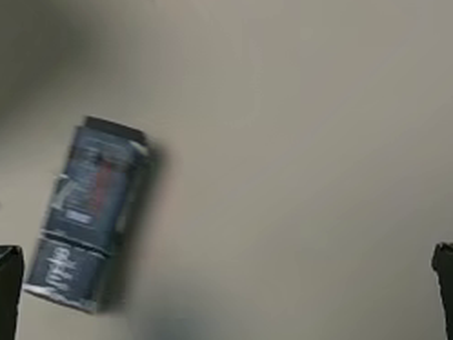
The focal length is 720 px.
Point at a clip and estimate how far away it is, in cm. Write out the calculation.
Position in the image: (88, 213)
Edges: (68, 305), (121, 126)
Apparent span = √((121 − 68)² + (305 − 126)²) = 187 px
Actual span ≈ 4.3 cm
Depth = focal length × actual span ÷ apparent span = 720 × 4.3 ÷ 187 = 16.6 cm
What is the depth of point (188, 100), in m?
0.178
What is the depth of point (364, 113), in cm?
17.5
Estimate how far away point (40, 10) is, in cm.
18.6
